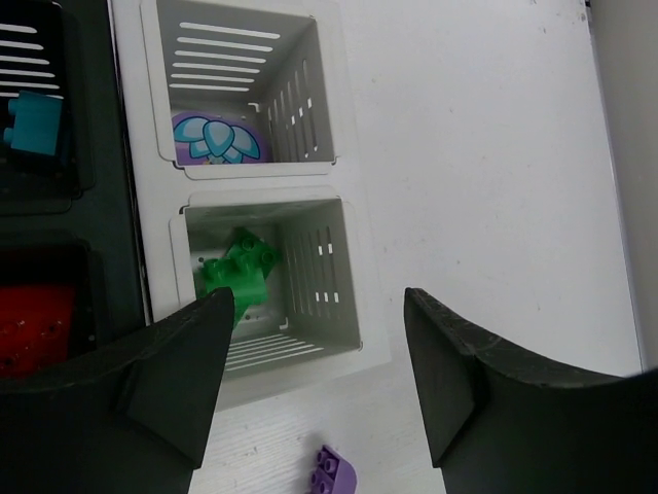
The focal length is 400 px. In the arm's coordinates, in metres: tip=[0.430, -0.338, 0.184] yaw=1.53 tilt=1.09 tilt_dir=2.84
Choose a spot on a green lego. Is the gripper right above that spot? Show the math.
Green lego: pixel (244, 274)
Where the gripper would land: (244, 302)
Error right in the picture ≈ -0.001 m
Error up in the picture ≈ 0.017 m
Picture right, in the arm's axes = (cos(yaw), sin(yaw)) = (cos(1.53), sin(1.53)) = (0.041, 0.999)
Picture up, in the arm's axes = (-sin(yaw), cos(yaw)) = (-0.999, 0.041)
Move = error right × picture right + error up × picture up = -0.001 × (0.041, 0.999) + 0.017 × (-0.999, 0.041) = (-0.017, 0.000) m
Goal = tip + move = (0.430, -0.338) + (-0.017, 0.000) = (0.413, -0.338) m
Length of the move = √((-0.017)² + 0.000²) = 0.017 m
Lined up (within 0.02 m)? 0.017 < 0.02, so yes
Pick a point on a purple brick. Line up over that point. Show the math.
Purple brick: pixel (331, 474)
Where the gripper would land: (244, 302)
Error right in the picture ≈ 0.076 m
Error up in the picture ≈ -0.128 m
Picture right, in the arm's axes = (cos(yaw), sin(yaw)) = (cos(1.53), sin(1.53)) = (0.041, 0.999)
Picture up, in the arm's axes = (-sin(yaw), cos(yaw)) = (-0.999, 0.041)
Move = error right × picture right + error up × picture up = 0.076 × (0.041, 0.999) + (-0.128) × (-0.999, 0.041) = (0.131, 0.071) m
Goal = tip + move = (0.430, -0.338) + (0.131, 0.071) = (0.561, -0.267) m
Length of the move = √(0.131² + 0.071²) = 0.149 m
Lined up before moving (within 0.02 m)? 0.149 ≥ 0.02, so no
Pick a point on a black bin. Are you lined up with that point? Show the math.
Black bin: pixel (94, 220)
Where the gripper would land: (244, 302)
Error right in the picture ≈ -0.077 m
Error up in the picture ≈ 0.029 m
Picture right, in the arm's axes = (cos(yaw), sin(yaw)) = (cos(1.53), sin(1.53)) = (0.041, 0.999)
Picture up, in the arm's axes = (-sin(yaw), cos(yaw)) = (-0.999, 0.041)
Move = error right × picture right + error up × picture up = -0.077 × (0.041, 0.999) + 0.029 × (-0.999, 0.041) = (-0.032, -0.076) m
Goal = tip + move = (0.430, -0.338) + (-0.032, -0.076) = (0.398, -0.414) m
Length of the move = √((-0.032)² + (-0.076)²) = 0.082 m
Lined up (within 0.02 m)? 0.082 ≥ 0.02, so no
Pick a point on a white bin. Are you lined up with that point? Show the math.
White bin: pixel (321, 124)
Where the gripper would land: (244, 302)
Error right in the picture ≈ 0.020 m
Error up in the picture ≈ 0.089 m
Picture right, in the arm's axes = (cos(yaw), sin(yaw)) = (cos(1.53), sin(1.53)) = (0.041, 0.999)
Picture up, in the arm's axes = (-sin(yaw), cos(yaw)) = (-0.999, 0.041)
Move = error right × picture right + error up × picture up = 0.020 × (0.041, 0.999) + 0.089 × (-0.999, 0.041) = (-0.088, 0.024) m
Goal = tip + move = (0.430, -0.338) + (-0.088, 0.024) = (0.342, -0.314) m
Length of the move = √((-0.088)² + 0.024²) = 0.091 m
Lined up (within 0.02 m)? 0.091 ≥ 0.02, so no
